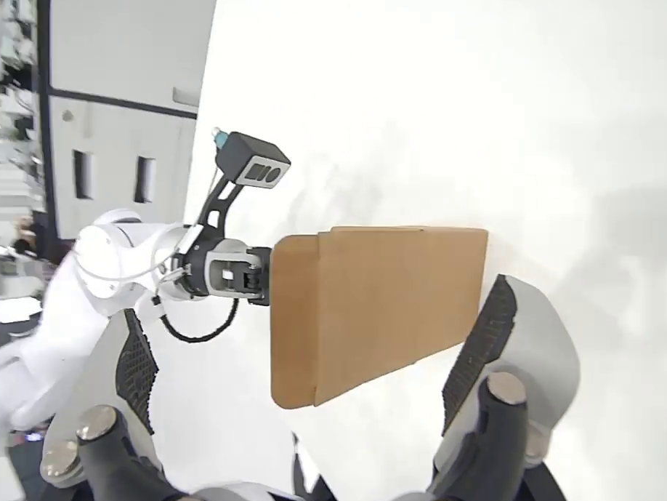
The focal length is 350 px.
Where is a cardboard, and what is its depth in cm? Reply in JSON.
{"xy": [362, 303], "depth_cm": 16.8}
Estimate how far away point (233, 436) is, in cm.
233.5
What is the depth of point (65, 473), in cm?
7.0
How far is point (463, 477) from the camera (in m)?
0.065
